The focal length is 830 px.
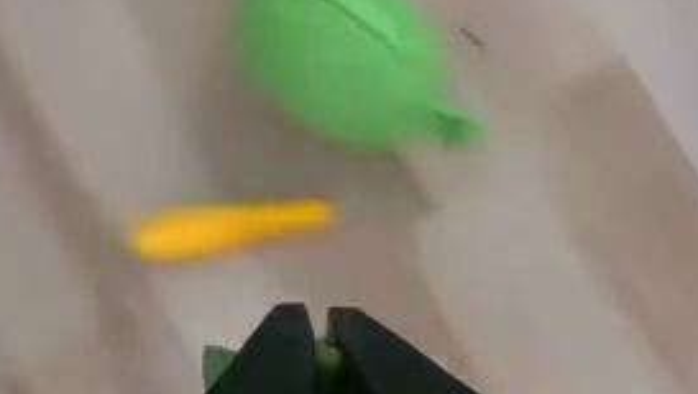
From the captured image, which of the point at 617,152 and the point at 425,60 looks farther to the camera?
the point at 617,152

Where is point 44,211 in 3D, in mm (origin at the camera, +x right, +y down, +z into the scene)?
(-103, 5, 271)

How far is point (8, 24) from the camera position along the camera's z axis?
0.280m

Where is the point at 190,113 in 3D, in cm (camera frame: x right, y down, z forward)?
(-5.3, -2.7, 27.1)

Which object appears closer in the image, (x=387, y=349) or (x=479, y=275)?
(x=387, y=349)

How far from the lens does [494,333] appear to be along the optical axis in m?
0.255

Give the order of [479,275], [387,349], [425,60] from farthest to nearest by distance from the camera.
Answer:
[479,275], [425,60], [387,349]

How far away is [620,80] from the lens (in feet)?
0.857

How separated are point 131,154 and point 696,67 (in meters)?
0.177

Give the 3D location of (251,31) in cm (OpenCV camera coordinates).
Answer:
(-2.8, -4.7, 23.7)

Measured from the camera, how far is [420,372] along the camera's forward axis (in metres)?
0.086

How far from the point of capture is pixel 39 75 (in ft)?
0.907

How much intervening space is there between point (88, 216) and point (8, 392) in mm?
64

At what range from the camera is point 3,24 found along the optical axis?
0.280 metres

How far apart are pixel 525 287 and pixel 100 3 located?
16.7 centimetres

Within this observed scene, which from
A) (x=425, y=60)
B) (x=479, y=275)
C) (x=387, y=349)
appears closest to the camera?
(x=387, y=349)

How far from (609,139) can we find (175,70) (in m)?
0.139

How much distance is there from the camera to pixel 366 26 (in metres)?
0.226

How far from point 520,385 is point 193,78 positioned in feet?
0.461

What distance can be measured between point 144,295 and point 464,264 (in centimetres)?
10.2

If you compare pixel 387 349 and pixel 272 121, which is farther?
pixel 272 121

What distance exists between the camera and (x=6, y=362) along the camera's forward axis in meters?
0.265

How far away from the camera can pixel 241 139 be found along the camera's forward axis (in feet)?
0.881
